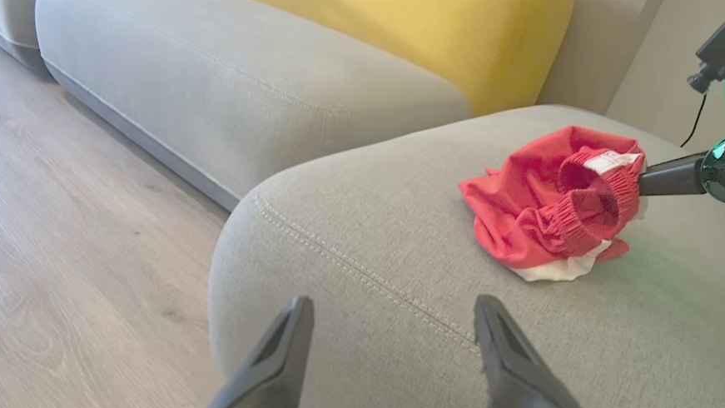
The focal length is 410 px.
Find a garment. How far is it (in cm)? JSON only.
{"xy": [553, 203], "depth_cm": 33.5}
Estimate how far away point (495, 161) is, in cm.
49.1
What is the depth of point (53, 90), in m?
1.207
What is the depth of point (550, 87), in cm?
119.0
